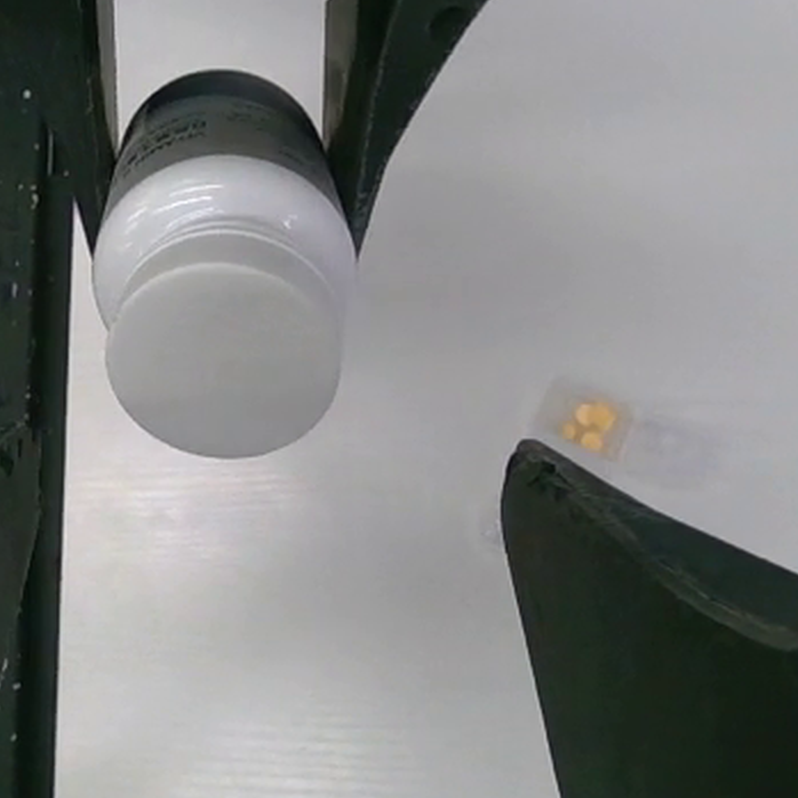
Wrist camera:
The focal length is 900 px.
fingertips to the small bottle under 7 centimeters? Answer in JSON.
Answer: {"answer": true}
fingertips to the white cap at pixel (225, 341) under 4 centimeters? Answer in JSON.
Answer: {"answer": true}
